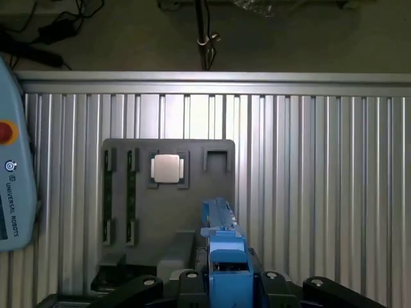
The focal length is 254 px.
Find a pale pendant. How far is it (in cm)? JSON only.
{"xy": [13, 186], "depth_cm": 36.5}
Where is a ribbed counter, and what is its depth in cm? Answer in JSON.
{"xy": [308, 180], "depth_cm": 39.3}
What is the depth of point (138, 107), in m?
0.405
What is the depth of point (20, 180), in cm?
36.4
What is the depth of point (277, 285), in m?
0.091
